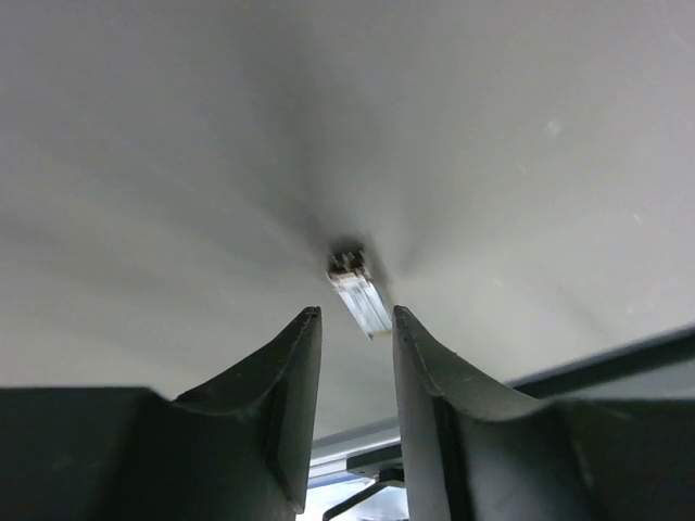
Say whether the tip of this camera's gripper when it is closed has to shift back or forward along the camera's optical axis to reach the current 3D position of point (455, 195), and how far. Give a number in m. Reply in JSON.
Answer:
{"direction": "back", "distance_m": 0.025}

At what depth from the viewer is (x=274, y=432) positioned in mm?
67

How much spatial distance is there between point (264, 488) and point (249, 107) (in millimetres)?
81

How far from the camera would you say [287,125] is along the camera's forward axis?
0.104m

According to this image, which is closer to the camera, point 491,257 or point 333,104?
point 333,104

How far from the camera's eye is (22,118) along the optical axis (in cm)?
10.2

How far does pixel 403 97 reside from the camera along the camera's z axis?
0.323 feet

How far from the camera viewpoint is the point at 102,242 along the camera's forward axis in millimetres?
139

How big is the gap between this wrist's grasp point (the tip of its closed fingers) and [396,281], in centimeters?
2.1

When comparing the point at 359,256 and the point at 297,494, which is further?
the point at 359,256

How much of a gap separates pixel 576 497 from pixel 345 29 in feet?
0.287

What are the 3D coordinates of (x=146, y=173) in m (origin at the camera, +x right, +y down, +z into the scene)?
(-0.057, -0.024, 0.116)

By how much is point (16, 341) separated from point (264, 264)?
0.138m

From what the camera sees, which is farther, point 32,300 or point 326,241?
point 32,300

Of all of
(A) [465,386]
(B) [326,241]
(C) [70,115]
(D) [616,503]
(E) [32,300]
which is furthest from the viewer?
(E) [32,300]

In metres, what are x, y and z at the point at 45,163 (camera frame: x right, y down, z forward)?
(-0.083, -0.026, 0.113)

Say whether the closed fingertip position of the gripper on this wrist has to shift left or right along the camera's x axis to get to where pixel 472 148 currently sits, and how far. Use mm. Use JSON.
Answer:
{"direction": "right", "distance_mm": 30}

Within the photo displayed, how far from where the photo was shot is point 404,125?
0.344 feet

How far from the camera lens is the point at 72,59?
90mm

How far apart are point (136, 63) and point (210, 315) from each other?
4.26 inches

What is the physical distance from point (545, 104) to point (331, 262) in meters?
0.080

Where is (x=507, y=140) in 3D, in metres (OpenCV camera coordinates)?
(0.040, -0.031, 0.108)

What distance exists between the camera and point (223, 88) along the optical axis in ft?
0.316

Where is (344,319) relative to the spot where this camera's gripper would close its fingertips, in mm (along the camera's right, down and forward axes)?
(-4, 6, 31)

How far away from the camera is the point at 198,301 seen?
16.8cm

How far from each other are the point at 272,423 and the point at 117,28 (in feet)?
0.273

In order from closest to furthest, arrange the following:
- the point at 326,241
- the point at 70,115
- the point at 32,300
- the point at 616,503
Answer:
the point at 616,503 < the point at 70,115 < the point at 326,241 < the point at 32,300
